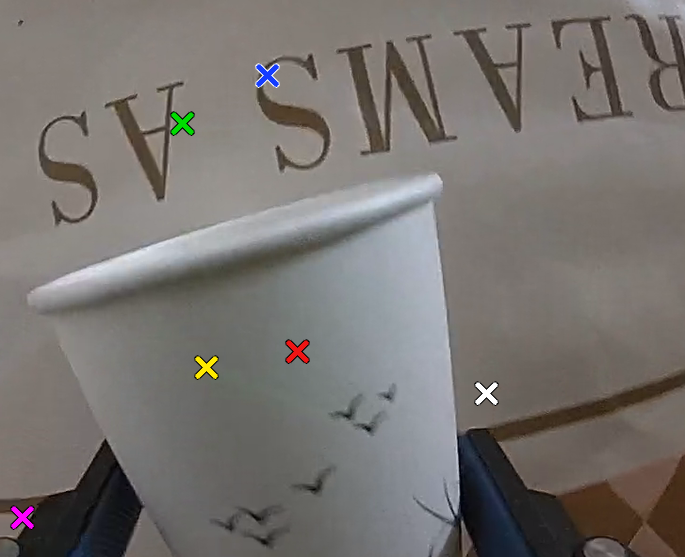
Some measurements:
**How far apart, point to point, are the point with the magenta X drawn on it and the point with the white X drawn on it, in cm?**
About 14 cm.

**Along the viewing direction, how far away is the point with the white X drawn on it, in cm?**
Depth: 14 cm.

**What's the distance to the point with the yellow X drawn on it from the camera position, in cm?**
Around 7 cm.

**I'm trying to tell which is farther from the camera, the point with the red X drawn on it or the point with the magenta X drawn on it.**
My answer is the point with the magenta X drawn on it.

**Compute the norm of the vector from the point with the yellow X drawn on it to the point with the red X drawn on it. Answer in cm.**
About 1 cm apart.

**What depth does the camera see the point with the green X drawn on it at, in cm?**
Looks like 14 cm.

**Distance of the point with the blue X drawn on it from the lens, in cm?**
Roughly 14 cm.

